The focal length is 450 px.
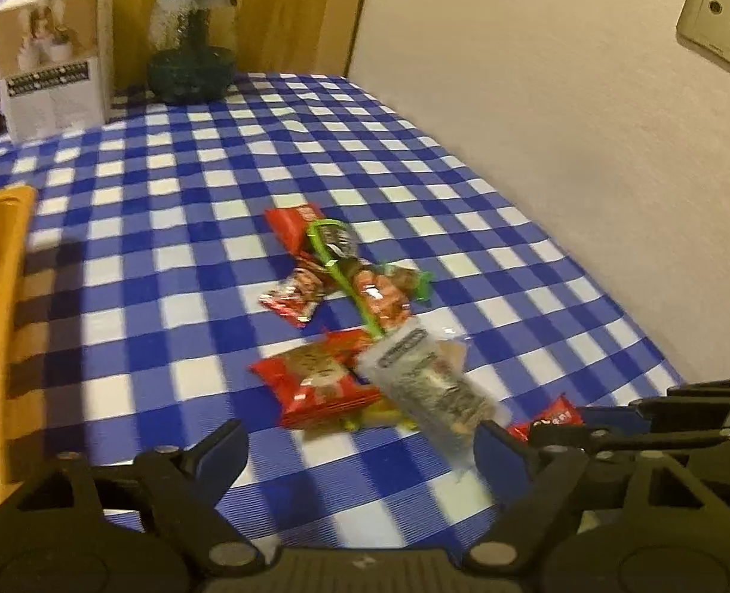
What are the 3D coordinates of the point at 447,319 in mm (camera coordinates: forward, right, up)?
(310, 58, -16)

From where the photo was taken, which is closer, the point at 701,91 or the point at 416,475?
the point at 416,475

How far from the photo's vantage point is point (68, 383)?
0.692 ft

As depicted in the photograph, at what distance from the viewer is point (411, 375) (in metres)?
0.223

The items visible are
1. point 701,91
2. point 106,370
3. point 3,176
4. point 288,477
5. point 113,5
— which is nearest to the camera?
point 288,477

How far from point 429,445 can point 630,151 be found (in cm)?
30.7

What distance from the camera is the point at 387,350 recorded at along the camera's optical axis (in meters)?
0.228

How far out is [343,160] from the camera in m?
0.464

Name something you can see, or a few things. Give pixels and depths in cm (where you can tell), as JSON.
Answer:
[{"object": "blue checked tablecloth", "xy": [166, 227], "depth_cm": 32.8}, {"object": "flat red packet", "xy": [316, 386], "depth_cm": 21.0}, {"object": "glass jar", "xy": [193, 48]}, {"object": "white box", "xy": [56, 60], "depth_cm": 36.1}]

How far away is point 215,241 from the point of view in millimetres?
325

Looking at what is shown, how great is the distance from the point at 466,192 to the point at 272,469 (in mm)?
357

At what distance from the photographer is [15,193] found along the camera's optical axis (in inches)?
9.34

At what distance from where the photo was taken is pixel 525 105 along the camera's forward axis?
1.386ft

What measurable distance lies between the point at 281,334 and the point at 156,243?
0.132m

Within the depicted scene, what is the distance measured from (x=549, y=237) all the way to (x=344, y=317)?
0.831 ft

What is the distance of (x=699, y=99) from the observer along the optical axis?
25.6 cm

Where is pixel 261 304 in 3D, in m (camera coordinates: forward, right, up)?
(0.287, -0.067, -0.005)

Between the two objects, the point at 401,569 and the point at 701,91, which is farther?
the point at 701,91
